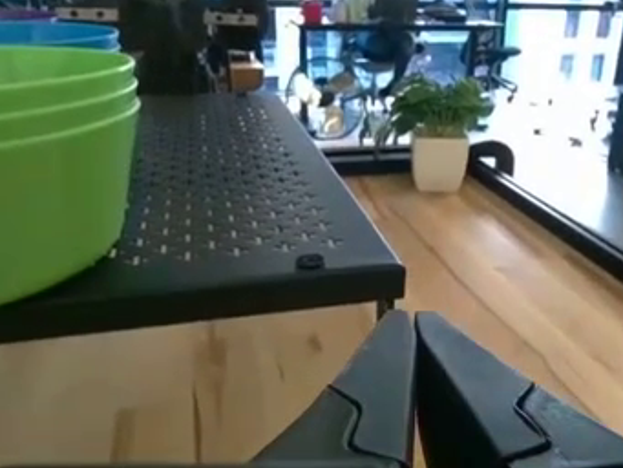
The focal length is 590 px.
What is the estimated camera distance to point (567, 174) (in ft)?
11.723

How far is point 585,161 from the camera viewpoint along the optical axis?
3785 mm

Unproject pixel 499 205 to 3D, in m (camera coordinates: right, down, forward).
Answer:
(0.217, -0.033, 0.671)

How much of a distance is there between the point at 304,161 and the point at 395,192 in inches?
17.10

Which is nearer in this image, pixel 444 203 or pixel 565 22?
pixel 444 203

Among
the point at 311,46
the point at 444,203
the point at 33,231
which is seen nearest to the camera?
the point at 33,231

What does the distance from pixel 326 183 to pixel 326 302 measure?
0.288 ft

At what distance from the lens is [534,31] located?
4602 millimetres

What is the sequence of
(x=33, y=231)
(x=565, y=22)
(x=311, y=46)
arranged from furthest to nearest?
1. (x=565, y=22)
2. (x=311, y=46)
3. (x=33, y=231)

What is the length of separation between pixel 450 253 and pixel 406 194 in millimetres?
168

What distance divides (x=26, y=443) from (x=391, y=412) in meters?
0.326

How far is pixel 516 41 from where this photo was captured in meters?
4.626

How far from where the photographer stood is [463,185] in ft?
2.416

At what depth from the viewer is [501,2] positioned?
4.496m

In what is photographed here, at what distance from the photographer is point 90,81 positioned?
6.23 inches

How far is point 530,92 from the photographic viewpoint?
15.636 feet

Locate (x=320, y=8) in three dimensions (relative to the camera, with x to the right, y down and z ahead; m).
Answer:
(0.070, -1.549, 4.130)

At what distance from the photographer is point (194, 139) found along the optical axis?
337 millimetres

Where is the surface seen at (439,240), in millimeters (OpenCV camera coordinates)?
(127, 6, 583)

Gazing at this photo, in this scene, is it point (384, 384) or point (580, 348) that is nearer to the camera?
point (384, 384)

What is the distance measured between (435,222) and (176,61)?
11.83 inches

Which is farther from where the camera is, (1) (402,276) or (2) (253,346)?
(2) (253,346)

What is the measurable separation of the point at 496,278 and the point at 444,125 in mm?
233
